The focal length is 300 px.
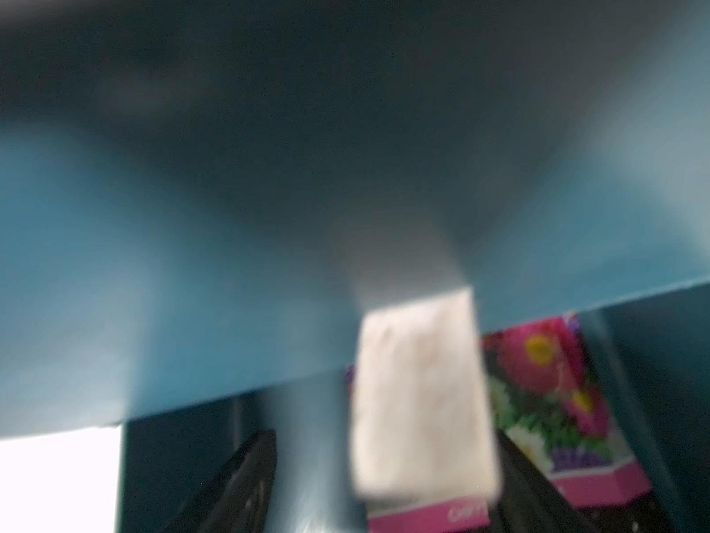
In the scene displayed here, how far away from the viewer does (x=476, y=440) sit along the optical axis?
5.5cm

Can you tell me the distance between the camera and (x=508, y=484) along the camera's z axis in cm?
7.1

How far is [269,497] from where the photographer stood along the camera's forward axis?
90 millimetres

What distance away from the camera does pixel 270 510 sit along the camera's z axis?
0.138 m

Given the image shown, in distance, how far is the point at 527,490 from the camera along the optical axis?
0.063 metres

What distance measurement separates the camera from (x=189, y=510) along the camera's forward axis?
6.4 cm

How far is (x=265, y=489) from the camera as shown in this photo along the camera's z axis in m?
0.087

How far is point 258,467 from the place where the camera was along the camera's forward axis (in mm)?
79

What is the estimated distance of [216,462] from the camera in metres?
0.140

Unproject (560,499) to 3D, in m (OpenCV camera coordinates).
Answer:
(0.044, 0.046, 0.061)
